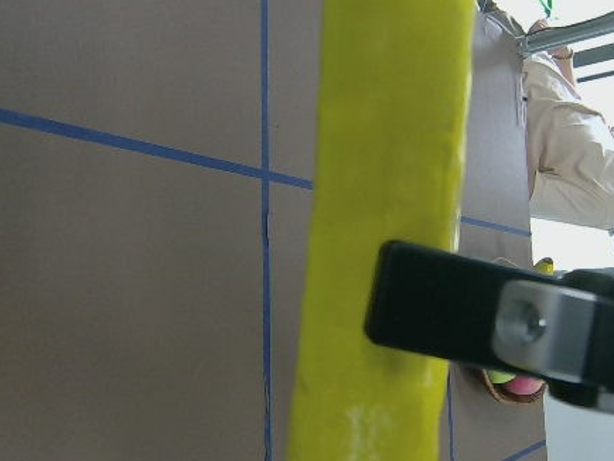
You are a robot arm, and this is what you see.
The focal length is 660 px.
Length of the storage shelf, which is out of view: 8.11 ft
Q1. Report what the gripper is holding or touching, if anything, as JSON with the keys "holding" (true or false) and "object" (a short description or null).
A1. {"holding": true, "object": "long yellow object"}

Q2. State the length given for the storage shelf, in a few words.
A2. 8.11 ft

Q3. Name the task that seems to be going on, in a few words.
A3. Picking up or moving a yellow object

Q4. Along the viewing direction, how far away is pixel (396,344)? (Unit: millimetres) No need to be exact.
A4. 124 millimeters.

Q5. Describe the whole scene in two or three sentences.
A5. A long yellow object fills the middle of the view, close to the camera, with a black and silver gripper finger against it. Behind it is a brown-grey surface marked with a grid of blue lines. On the right are a basket with colourful items in it and part of a person in light beige clothing.

